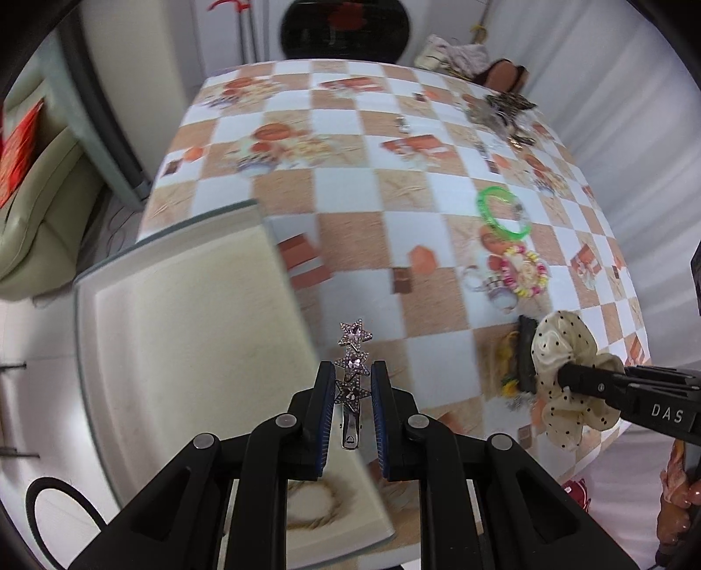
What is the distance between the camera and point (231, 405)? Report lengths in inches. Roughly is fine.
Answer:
Maybe 7 in.
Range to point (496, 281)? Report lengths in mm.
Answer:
I'd say 258 mm.
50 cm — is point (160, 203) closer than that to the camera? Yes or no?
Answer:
yes
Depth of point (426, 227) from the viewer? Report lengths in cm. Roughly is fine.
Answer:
It's about 27 cm away.
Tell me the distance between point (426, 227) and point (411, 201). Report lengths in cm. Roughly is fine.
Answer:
Around 4 cm.
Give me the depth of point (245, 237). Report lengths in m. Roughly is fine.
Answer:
Looks like 0.23 m.
